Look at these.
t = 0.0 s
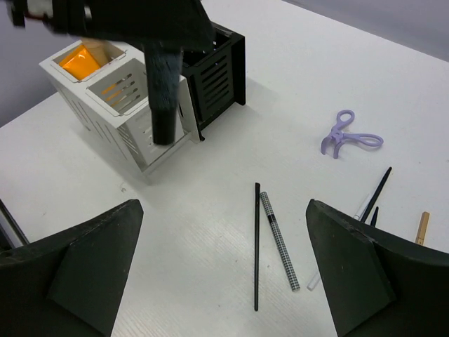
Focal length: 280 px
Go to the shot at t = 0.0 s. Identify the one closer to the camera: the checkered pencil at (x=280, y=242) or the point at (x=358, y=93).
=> checkered pencil at (x=280, y=242)
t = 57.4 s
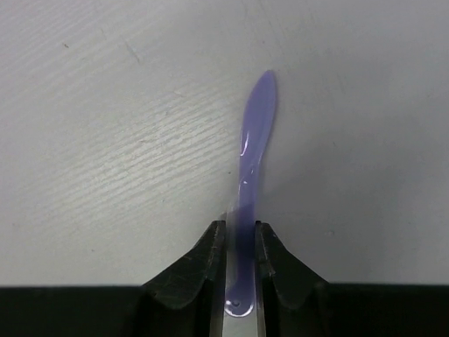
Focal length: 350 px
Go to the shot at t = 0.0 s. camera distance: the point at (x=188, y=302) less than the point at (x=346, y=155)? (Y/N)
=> Y.
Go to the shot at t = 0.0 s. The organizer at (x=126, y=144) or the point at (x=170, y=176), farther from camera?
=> point at (x=170, y=176)
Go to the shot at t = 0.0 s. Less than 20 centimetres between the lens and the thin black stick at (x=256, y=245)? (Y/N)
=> N.
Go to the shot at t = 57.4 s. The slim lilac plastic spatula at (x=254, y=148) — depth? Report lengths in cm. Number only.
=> 14.5
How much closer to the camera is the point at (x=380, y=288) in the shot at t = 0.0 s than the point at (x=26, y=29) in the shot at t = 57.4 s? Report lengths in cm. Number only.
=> 7.1
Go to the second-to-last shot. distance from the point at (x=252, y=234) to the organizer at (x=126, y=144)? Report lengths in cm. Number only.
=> 19.6
